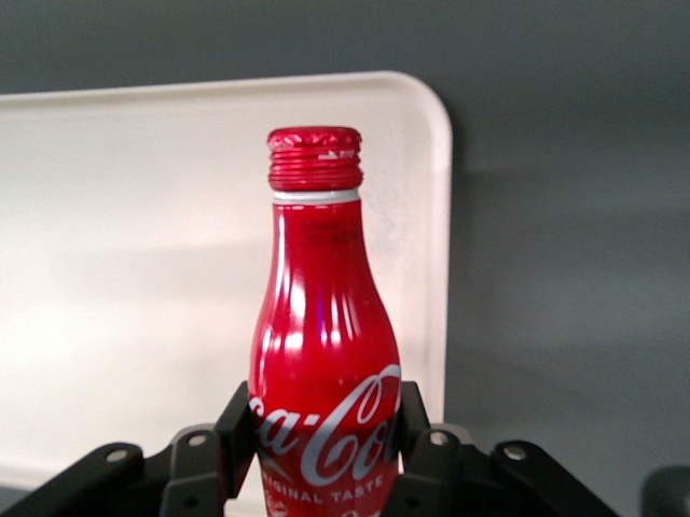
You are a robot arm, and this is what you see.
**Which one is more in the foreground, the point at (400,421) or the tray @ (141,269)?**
Of the tray @ (141,269) and the point at (400,421), the one nearer the lens is the point at (400,421).

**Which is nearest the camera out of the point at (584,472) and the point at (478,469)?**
The nearer to the camera, of the point at (584,472) and the point at (478,469), is the point at (478,469).

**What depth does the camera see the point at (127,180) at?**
The distance between the lens and the point at (127,180) is 266 mm.

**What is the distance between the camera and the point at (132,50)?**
The z-distance from the camera to the point at (132,50) is 255 mm.

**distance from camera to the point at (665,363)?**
In this image, the depth of the point at (665,363) is roughly 221 mm.

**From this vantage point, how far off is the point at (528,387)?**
In camera coordinates, the point at (528,387) has a depth of 237 mm.

